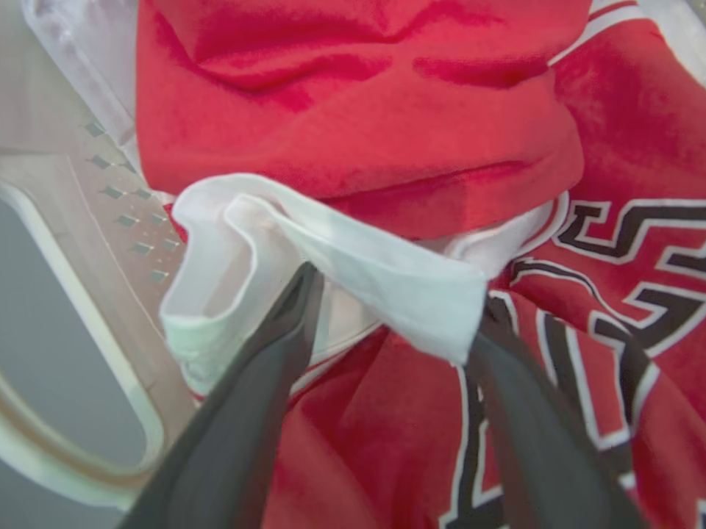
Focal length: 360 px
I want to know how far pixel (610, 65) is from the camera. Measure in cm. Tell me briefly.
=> The distance between the lens and pixel (610, 65) is 13.7 cm.
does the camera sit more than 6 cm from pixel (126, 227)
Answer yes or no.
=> yes
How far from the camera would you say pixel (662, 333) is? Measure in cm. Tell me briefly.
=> The distance between the lens and pixel (662, 333) is 9.5 cm.
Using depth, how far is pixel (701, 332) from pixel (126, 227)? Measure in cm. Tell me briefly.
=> The distance separating pixel (701, 332) and pixel (126, 227) is roughly 19.2 cm.
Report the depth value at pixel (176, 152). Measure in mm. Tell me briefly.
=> Pixel (176, 152) has a depth from the camera of 109 mm.
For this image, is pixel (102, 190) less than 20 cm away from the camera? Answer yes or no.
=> yes
